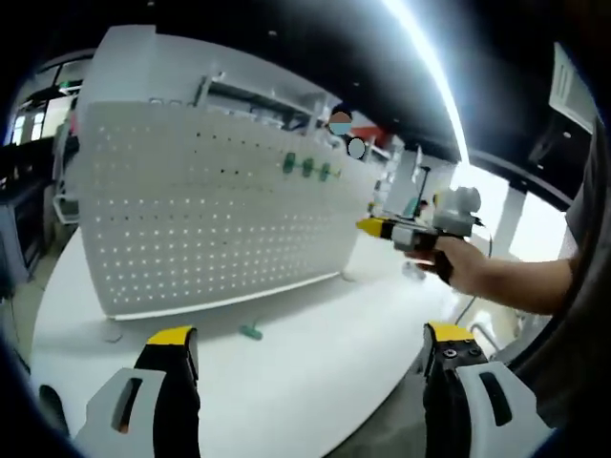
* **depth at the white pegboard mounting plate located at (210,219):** 12.3 inches
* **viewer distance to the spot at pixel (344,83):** 106.5 inches
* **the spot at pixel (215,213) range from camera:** 12.3 inches
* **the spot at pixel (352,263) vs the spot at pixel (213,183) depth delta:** 19.8 inches
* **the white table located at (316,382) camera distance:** 11.0 inches
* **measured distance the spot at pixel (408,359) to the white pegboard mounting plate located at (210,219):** 19.8 inches
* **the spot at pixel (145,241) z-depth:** 9.5 inches
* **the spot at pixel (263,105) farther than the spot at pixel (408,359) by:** 78.6 inches
